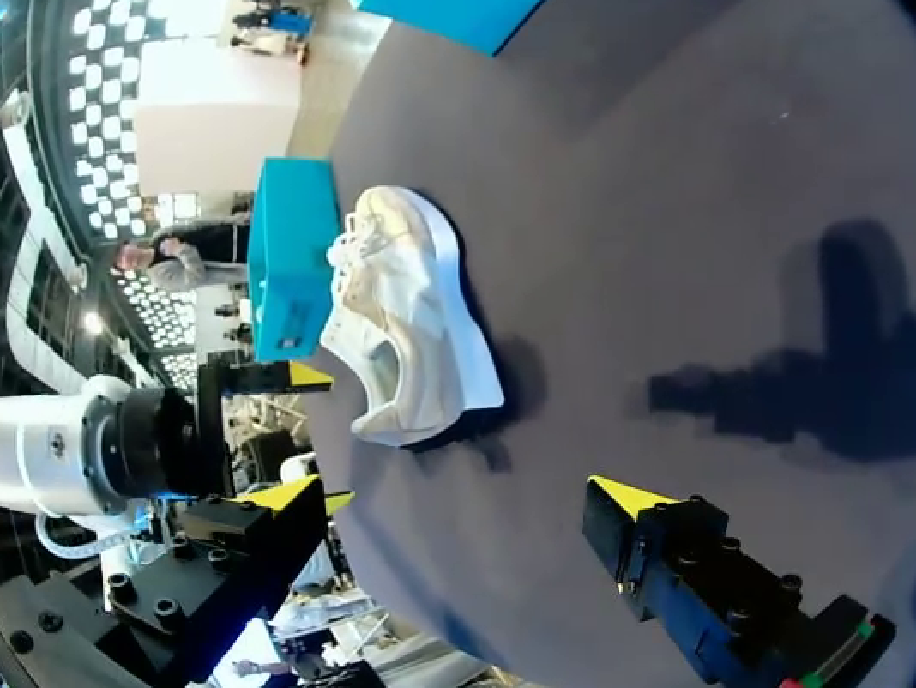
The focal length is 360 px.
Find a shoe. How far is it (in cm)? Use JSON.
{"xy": [400, 325], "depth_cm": 27.6}
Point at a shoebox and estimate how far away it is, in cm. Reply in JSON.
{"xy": [297, 222], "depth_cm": 55.2}
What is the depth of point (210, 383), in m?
0.227
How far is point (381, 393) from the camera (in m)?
0.325
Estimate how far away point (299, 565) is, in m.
0.084
